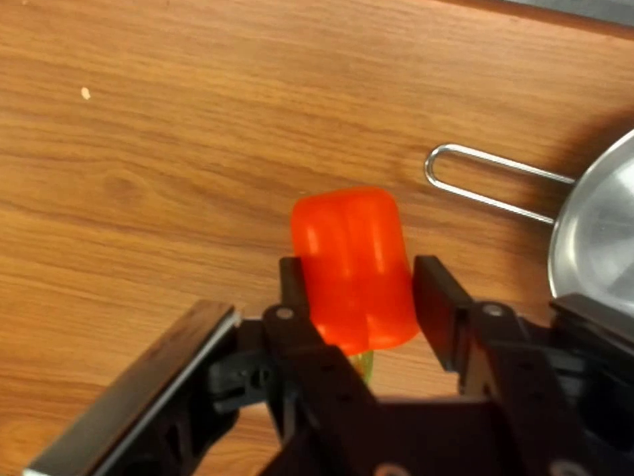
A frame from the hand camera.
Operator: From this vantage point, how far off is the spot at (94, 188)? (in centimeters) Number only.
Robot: 25.6
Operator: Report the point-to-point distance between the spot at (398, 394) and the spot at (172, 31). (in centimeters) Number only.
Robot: 24.6
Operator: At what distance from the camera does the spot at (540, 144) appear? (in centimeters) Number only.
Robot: 25.2
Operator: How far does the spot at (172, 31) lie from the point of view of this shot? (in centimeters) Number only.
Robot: 22.9
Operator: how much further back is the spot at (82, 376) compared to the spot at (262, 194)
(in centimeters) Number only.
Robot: 4.3
